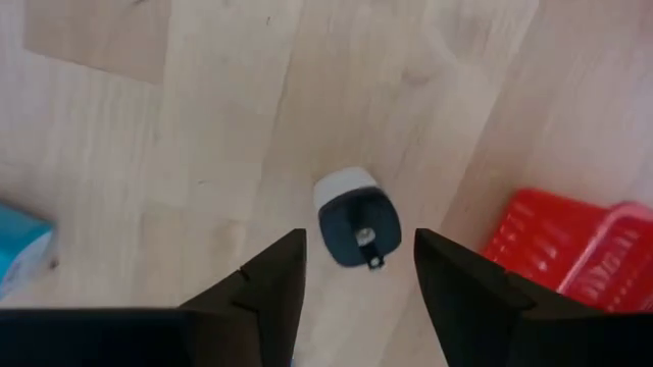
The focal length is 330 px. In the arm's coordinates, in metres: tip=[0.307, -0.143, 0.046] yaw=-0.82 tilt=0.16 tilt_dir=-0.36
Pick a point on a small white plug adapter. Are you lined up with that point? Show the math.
Small white plug adapter: at (352, 220)
Where the gripper would land: (357, 233)
Offset right in the picture: about -0.002 m
Offset up in the picture: about 0.004 m
Picture right, in the arm's axes = (cos(yaw), sin(yaw)) = (cos(-0.82), sin(-0.82)) = (0.682, -0.731)
Picture up, in the arm's axes = (-sin(yaw), cos(yaw)) = (0.731, 0.682)
Move = offset right * picture right + offset up * picture up = -0.002 * (0.682, -0.731) + 0.004 * (0.731, 0.682) = (0.002, 0.004) m
Goal = tip + move = (0.307, -0.143) + (0.002, 0.004) = (0.309, -0.139) m
Length of the move = sqrt(0.002^2 + 0.004^2) = 0.004 m
Lined up (within 0.02 m)? 0.004 < 0.02, so yes
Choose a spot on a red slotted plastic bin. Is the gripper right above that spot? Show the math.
Red slotted plastic bin: at (571, 254)
Where the gripper would land: (357, 233)
Offset right in the picture: about 0.075 m
Offset up in the picture: about -0.007 m
Picture right, in the arm's axes = (cos(yaw), sin(yaw)) = (cos(-0.82), sin(-0.82)) = (0.682, -0.731)
Picture up, in the arm's axes = (-sin(yaw), cos(yaw)) = (0.731, 0.682)
Move = offset right * picture right + offset up * picture up = 0.075 * (0.682, -0.731) + (-0.007) * (0.731, 0.682) = (0.046, -0.060) m
Goal = tip + move = (0.307, -0.143) + (0.046, -0.060) = (0.353, -0.203) m
Length of the move = sqrt(0.046^2 + (-0.060)^2) = 0.076 m
Lined up (within 0.02 m)? 0.076 >= 0.02, so no
